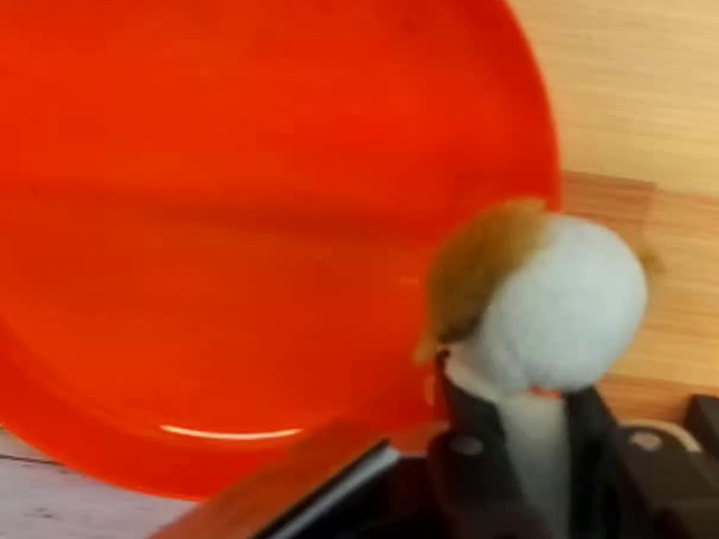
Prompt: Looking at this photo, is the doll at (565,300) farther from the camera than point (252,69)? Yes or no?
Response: no

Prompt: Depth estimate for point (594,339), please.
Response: 13.7 centimeters

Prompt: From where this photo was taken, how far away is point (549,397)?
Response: 14.0 centimeters

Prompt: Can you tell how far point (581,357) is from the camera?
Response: 13.7 centimeters

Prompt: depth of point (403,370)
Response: 26.9 centimeters

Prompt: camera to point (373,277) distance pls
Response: 26.0 centimeters

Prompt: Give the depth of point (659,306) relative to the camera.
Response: 26.0 centimeters

